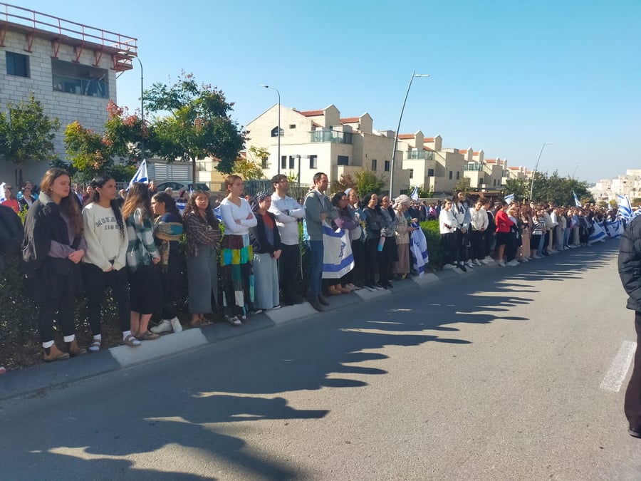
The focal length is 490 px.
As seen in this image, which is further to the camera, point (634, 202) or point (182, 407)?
point (634, 202)

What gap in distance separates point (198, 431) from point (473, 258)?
11086mm

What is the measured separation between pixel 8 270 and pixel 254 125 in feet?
182

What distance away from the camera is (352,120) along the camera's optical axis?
61.7 meters

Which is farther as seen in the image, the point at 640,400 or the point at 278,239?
the point at 278,239

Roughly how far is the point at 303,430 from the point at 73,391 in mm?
2275

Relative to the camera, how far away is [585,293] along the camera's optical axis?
1022 cm

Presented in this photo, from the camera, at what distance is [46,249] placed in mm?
4617

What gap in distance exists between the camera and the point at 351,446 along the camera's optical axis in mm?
3619

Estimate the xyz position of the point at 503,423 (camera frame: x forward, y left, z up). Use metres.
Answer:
(4.04, -1.52, -1.52)

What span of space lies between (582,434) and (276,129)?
54872 millimetres

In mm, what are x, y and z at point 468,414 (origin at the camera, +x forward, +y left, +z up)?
(4199, -1286, -1504)

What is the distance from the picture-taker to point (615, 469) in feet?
11.2

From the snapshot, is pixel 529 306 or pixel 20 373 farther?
pixel 529 306

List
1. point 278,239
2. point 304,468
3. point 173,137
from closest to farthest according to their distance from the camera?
point 304,468
point 278,239
point 173,137

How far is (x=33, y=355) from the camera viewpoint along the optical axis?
4898 mm

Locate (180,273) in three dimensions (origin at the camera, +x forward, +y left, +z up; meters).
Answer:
(6.03, 1.74, -0.41)

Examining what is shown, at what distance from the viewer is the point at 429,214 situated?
2412 cm

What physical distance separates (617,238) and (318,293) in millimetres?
27780

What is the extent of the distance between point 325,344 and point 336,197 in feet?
10.5

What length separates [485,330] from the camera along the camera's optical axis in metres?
6.96

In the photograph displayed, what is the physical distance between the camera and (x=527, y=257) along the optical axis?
16.3m

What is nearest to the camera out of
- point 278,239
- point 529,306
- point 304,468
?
point 304,468
